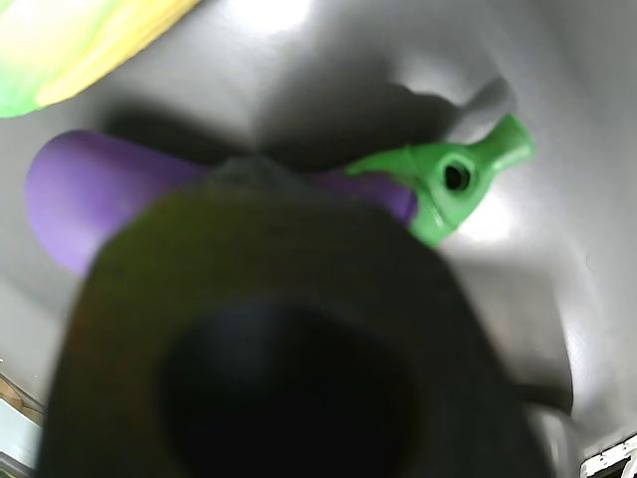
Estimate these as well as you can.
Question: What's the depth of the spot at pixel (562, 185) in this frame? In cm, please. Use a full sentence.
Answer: The range from the camera to the spot at pixel (562, 185) is 11 cm.

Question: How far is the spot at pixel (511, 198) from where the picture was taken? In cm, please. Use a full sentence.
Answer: The distance from the camera to the spot at pixel (511, 198) is 12 cm.

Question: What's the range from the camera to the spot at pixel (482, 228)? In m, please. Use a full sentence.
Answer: From the lens, the spot at pixel (482, 228) is about 0.12 m away.

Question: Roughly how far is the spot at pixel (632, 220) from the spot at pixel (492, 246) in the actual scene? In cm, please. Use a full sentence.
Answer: The segment joining the spot at pixel (632, 220) and the spot at pixel (492, 246) has a length of 6 cm.

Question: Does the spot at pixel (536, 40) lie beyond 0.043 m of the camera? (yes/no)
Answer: Yes.

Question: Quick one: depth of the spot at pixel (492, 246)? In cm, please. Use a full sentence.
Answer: Relative to the camera, the spot at pixel (492, 246) sits at a depth of 13 cm.

